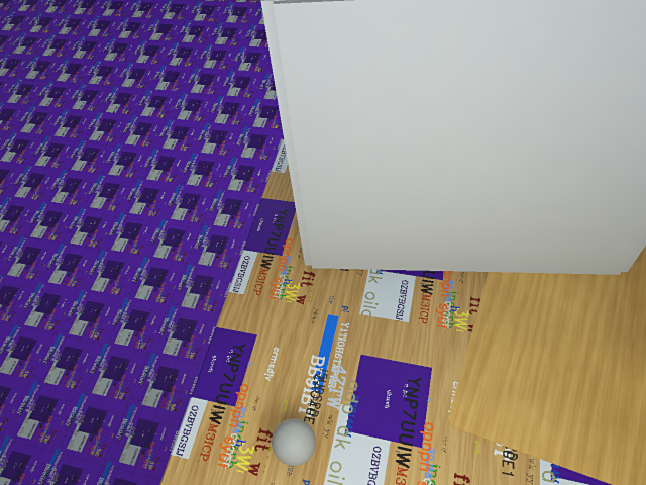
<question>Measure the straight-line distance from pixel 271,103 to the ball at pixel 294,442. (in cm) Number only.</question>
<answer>186</answer>
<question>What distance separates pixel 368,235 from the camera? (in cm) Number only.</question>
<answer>58</answer>
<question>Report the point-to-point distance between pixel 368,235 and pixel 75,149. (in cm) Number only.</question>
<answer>188</answer>
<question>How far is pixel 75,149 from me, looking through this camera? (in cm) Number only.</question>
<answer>214</answer>
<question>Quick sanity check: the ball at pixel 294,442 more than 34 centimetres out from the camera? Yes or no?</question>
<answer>Yes.</answer>
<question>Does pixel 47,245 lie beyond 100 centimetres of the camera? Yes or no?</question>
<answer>Yes.</answer>
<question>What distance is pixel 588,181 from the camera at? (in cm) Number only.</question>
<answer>50</answer>
